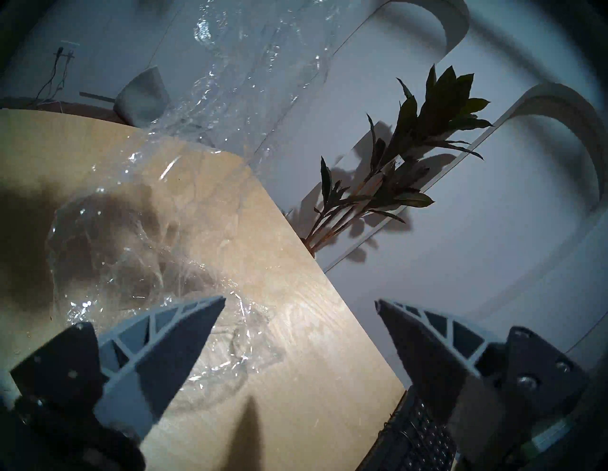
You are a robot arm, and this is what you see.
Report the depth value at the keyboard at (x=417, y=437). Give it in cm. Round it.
25 cm or so.
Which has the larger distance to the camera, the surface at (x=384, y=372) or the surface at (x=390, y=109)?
The surface at (x=390, y=109) lies farther out.
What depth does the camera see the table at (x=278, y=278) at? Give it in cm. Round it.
The table at (x=278, y=278) sits about 33 cm away.
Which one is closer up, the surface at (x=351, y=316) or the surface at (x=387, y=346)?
The surface at (x=351, y=316) is the nearer one.
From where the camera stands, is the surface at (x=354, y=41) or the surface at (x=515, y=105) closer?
The surface at (x=515, y=105) is closer.
